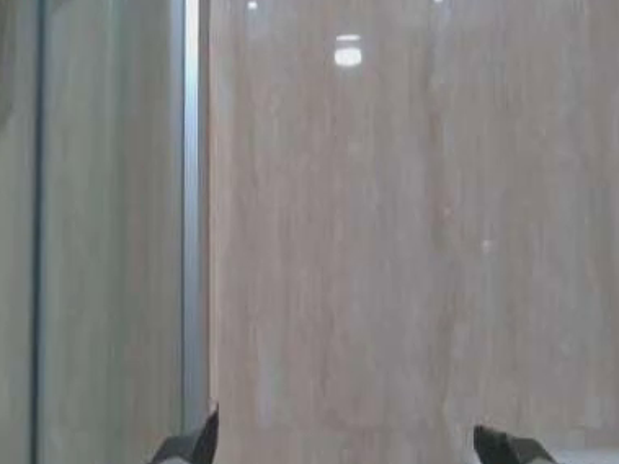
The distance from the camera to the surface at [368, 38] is seven hundred twenty-one millimetres.
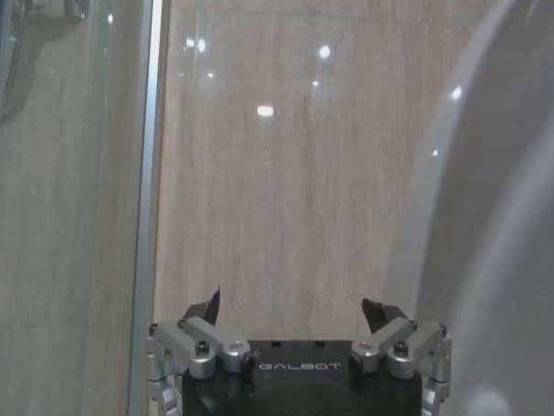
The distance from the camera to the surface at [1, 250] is five hundred ninety-eight millimetres.
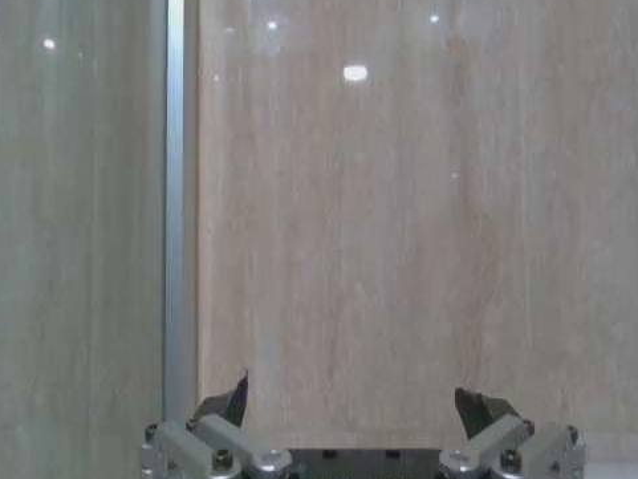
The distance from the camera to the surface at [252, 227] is four hundred seventy-one millimetres.
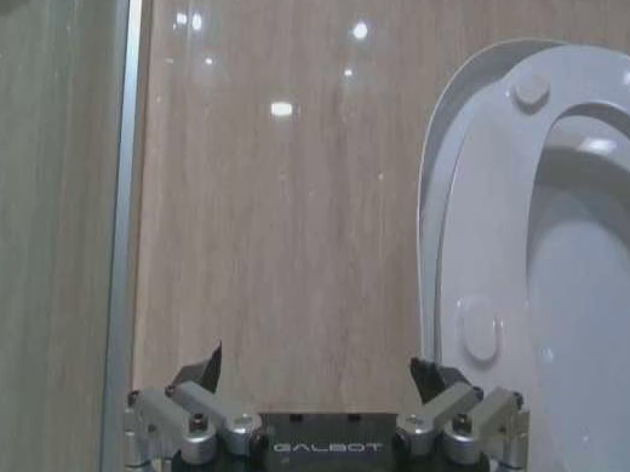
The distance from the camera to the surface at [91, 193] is six hundred six millimetres.
